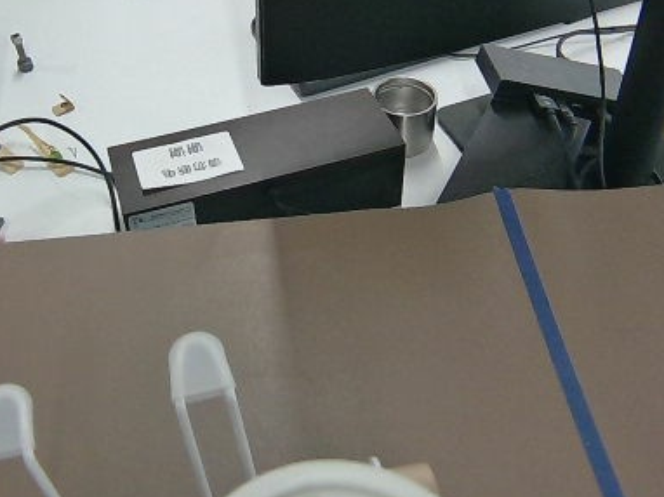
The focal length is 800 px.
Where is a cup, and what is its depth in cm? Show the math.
Pixel: (409, 101)
Edge pixels: (396, 79), (431, 143)
Span in pixels = √((431 − 396)² + (143 − 79)²) = 73 px
True span ≈ 6.5 cm
Distance = focal length × true span ÷ span in pixels = 800 × 6.5 ÷ 73 = 71.2 cm
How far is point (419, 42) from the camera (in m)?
0.594
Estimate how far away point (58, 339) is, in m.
0.468
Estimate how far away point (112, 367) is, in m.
0.452
